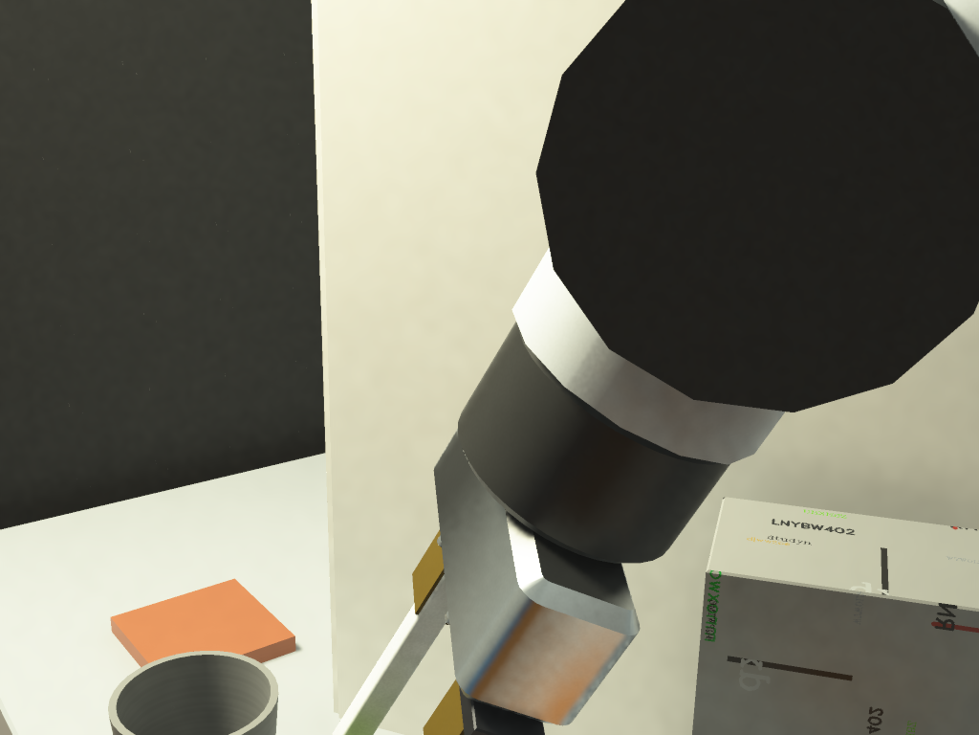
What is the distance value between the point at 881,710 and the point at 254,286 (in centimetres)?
59.3

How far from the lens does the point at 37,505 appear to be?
0.89 metres

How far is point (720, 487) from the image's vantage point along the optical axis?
1.790ft

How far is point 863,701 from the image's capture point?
458mm

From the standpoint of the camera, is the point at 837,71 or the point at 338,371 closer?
the point at 837,71

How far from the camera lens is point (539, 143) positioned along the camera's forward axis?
52.5cm

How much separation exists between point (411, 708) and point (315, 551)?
0.20 meters

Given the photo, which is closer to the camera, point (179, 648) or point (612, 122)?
point (612, 122)

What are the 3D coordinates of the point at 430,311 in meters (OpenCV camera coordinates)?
(-0.026, -0.025, 0.568)

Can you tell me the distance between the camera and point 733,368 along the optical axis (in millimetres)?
282

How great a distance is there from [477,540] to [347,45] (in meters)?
0.27

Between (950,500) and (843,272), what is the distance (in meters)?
0.28

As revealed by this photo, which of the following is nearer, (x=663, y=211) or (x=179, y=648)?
(x=663, y=211)

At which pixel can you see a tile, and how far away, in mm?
(204, 626), 726 mm

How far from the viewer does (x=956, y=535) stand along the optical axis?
485 millimetres

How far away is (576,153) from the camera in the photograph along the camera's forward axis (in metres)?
0.28

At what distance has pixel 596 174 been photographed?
0.906 ft

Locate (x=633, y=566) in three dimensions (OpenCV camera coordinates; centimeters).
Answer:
(6.4, 8.8, 57.3)
